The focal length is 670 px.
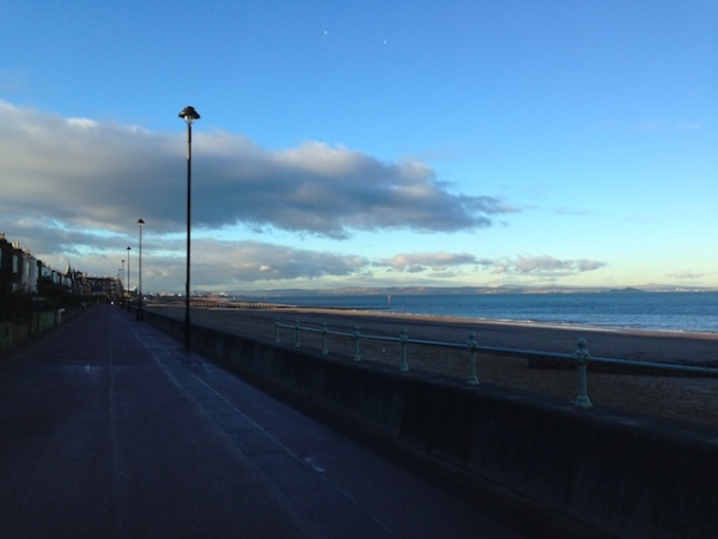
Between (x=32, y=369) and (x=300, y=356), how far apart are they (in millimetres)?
9509

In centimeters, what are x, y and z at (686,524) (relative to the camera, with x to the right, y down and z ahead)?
(229, 178, 466)

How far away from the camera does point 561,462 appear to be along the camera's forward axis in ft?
19.9

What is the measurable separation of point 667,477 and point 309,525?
292 cm

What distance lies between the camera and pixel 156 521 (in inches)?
231

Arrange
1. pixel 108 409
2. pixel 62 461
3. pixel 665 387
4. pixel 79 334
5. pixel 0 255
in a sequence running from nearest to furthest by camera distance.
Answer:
1. pixel 62 461
2. pixel 108 409
3. pixel 665 387
4. pixel 79 334
5. pixel 0 255

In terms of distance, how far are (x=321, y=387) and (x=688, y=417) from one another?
698cm

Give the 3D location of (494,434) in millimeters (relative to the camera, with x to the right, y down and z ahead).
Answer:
(1462, 1773, 7165)

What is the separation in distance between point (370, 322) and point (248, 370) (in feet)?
151

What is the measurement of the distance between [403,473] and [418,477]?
8.7 inches

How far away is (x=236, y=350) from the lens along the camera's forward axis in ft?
72.0

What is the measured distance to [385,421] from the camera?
9.88 metres

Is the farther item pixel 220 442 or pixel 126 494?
pixel 220 442

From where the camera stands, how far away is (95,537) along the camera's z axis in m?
5.45

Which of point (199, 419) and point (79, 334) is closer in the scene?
point (199, 419)

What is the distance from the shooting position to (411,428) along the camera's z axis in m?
9.03

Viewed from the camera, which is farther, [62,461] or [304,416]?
[304,416]

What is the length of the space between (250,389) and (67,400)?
3767 millimetres

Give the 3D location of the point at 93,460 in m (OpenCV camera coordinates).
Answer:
(-3.26, 2.35, 8.18)

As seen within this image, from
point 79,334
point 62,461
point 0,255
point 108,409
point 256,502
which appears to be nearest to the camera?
point 256,502

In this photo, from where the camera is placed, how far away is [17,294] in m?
37.2

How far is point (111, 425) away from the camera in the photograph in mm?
10496

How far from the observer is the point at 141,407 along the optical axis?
12.3 metres
